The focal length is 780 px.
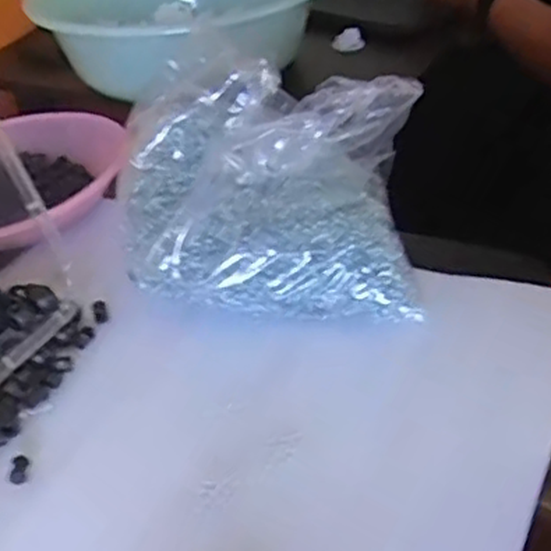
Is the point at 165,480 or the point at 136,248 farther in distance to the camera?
the point at 136,248

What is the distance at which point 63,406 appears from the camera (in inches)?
16.78

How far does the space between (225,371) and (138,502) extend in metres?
0.099

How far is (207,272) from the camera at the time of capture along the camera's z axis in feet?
1.498

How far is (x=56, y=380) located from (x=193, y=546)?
0.148 meters

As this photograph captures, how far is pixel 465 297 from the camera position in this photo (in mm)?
470

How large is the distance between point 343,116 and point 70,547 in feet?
0.874

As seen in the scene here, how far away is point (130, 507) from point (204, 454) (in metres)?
0.047

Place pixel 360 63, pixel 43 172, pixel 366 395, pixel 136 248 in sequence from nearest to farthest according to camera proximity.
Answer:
pixel 366 395 < pixel 136 248 < pixel 43 172 < pixel 360 63

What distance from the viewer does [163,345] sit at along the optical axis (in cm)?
45.3

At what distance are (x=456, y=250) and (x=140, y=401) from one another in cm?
25.1

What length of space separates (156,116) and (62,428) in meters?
0.224

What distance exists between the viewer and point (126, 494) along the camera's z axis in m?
0.368

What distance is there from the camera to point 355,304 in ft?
1.497

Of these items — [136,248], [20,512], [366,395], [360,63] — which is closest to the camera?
[20,512]

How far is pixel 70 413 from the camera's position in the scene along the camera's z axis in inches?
16.60

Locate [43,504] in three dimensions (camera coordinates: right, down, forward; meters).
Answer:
(-0.112, 0.111, 0.372)

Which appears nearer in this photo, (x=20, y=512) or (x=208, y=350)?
(x=20, y=512)

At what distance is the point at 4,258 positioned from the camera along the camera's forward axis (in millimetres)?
496

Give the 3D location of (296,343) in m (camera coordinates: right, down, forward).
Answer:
(0.012, 0.040, 0.452)

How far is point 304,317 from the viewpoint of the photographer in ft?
1.512

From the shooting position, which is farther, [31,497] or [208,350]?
[208,350]

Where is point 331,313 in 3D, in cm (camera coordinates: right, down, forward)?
(3.3, 2.2, 46.0)
